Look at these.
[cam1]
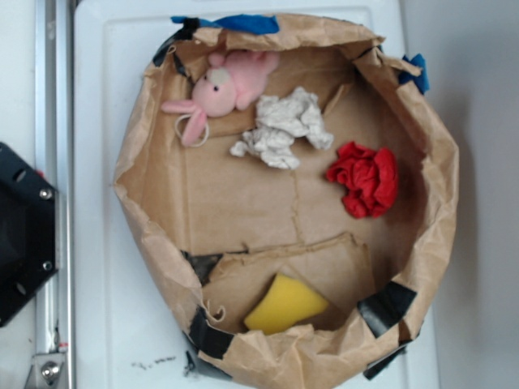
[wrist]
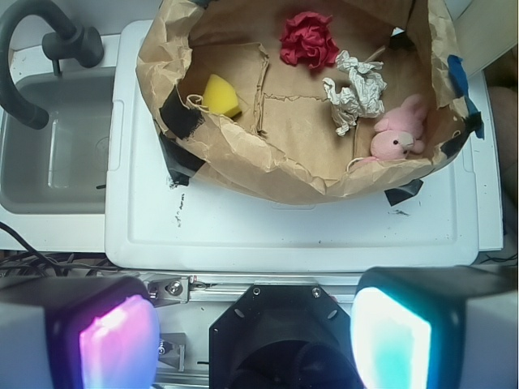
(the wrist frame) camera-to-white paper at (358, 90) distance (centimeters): 24.7
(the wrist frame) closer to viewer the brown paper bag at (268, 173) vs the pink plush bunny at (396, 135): brown paper bag
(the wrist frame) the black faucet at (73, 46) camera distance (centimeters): 29.7
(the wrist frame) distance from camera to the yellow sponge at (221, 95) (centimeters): 26.6
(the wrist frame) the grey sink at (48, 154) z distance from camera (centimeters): 34.9
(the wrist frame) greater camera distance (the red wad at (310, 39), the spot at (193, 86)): spot at (193, 86)
